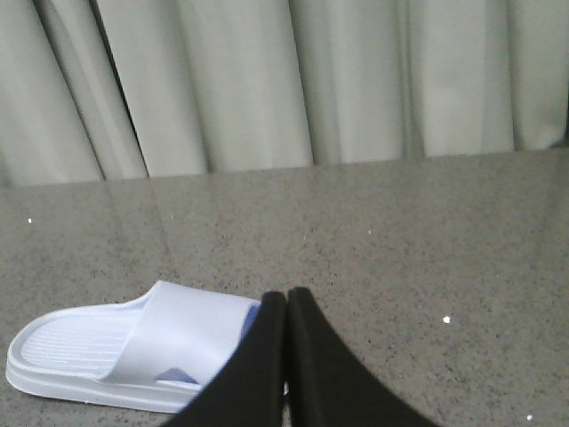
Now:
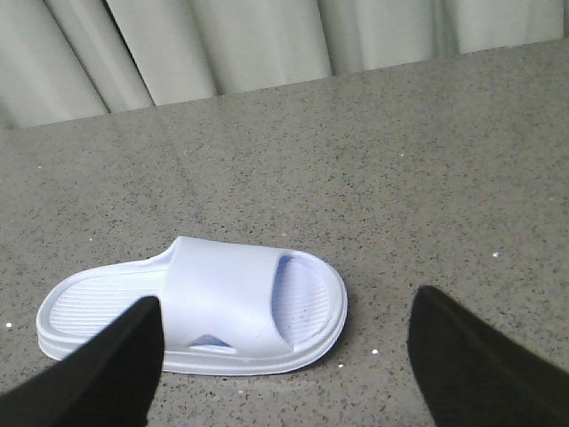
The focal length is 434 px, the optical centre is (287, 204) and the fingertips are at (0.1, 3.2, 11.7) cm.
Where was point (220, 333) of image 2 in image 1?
[189, 367]
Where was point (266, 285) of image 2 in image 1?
[235, 327]
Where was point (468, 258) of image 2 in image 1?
[422, 321]
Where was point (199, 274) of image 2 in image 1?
[174, 312]
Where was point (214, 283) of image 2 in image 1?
[187, 321]
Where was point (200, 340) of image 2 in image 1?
[167, 373]
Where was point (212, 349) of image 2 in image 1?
[178, 384]
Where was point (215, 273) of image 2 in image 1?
[189, 313]
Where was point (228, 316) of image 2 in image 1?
[197, 351]
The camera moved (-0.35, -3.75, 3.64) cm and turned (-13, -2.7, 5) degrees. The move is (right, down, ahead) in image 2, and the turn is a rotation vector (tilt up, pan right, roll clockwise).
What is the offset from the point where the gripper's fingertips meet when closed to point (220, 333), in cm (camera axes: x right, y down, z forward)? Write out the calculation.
Match in image 1: (189, 367)
Lens distortion: small
Corrected for the turn = (189, 367) rotated by (13, 2.7, -5) degrees = (225, 267)
Disparity in y = 267 - 333 = -66 px
Pixels from centre = 267 - 204 = 63 px
Depth = (focal length × move down - pixels from centre × move ahead) / disparity = (434 × (-3.75) - 63 × 3.64) / (-66) = (-1627.5 - 229.32) / (-66) = -1856.82 / (-66) = 28.1 cm
Right of the camera = (x - centre x) × depth / focal length = (220 - 287) × 28.1 / 434 = -4.3 cm
Down from the camera = (y - centre y) × depth / focal length = (333 - 204) × 28.1 / 434 = 8.4 cm
From the fingertips = (right, down, depth) - fingertips = (-4.3, 8.4, 28.1) - (0.1, 3.2, 11.7) = (-4.4, 5.2, 16.4) cm
Between the fingers? no
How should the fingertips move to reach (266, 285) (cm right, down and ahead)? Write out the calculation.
Match in image 1: (235, 327)
Lens distortion: small
Corrected for the turn = (235, 327) rotated by (13, 2.7, -5) degrees = (264, 228)
Disparity in y = 228 - 285 = -57 px
Pixels from centre = 228 - 204 = 24 px
Depth = (focal length × move down - pixels from centre × move ahead) / disparity = (434 × (-3.75) - 24 × 3.64) / (-57) = (-1627.5 - 87.36) / (-57) = -1714.86 / (-57) = 30.1 cm
Right of the camera = (x - centre x) × depth / focal length = (266 - 287) × 30.1 / 434 = -1.5 cm
Down from the camera = (y - centre y) × depth / focal length = (285 - 204) × 30.1 / 434 = 5.6 cm
From the fingertips = (right, down, depth) - fingertips = (-1.5, 5.6, 30.1) - (0.1, 3.2, 11.7) = (-1.6, 2.4, 18.4) cm
Between the fingers? no
